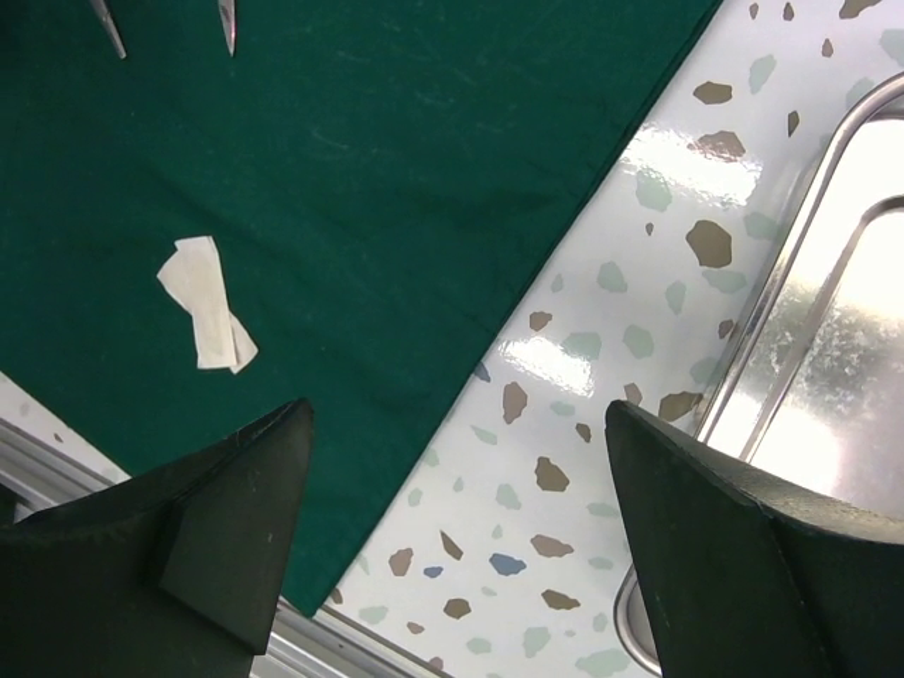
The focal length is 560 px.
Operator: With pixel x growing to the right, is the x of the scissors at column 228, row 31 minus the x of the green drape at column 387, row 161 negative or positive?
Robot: Negative.
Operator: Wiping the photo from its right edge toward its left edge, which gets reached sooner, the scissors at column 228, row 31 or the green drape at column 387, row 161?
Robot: The green drape.
